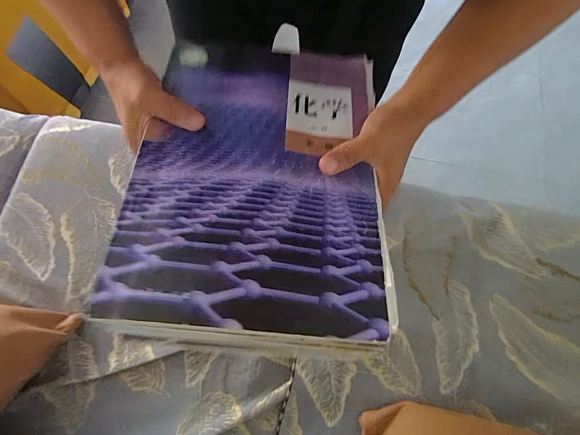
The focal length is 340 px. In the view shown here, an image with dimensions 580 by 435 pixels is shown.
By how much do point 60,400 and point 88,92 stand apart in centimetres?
98.6

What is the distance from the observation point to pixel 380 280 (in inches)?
10.15

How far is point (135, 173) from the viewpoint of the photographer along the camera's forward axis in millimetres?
284

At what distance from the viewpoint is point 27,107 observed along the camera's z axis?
90.5 cm

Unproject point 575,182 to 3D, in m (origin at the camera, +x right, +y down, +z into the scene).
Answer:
(1.015, -0.126, 1.267)

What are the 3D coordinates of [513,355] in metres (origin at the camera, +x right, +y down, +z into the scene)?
(0.355, 0.219, 0.560)

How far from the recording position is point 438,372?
0.545 meters

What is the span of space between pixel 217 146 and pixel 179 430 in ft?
1.439

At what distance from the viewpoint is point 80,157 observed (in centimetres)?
63.1

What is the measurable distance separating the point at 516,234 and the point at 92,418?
2.496ft

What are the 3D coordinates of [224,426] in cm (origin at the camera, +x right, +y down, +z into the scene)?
(-9.7, 30.5, 49.4)

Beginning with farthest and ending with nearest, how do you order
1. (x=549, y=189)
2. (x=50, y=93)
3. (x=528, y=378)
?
1. (x=549, y=189)
2. (x=50, y=93)
3. (x=528, y=378)

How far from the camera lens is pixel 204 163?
0.293m

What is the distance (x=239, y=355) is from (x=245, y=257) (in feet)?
1.123

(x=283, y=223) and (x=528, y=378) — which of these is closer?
(x=283, y=223)

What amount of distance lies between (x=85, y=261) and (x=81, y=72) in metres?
0.818

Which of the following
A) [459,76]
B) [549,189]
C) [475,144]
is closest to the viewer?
[459,76]

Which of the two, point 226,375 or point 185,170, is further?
point 226,375

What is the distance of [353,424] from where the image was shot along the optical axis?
51.5cm

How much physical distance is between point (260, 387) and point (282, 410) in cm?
4.6

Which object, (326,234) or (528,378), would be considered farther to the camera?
(528,378)

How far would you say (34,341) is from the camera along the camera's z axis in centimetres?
46.7

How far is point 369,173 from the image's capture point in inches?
12.07
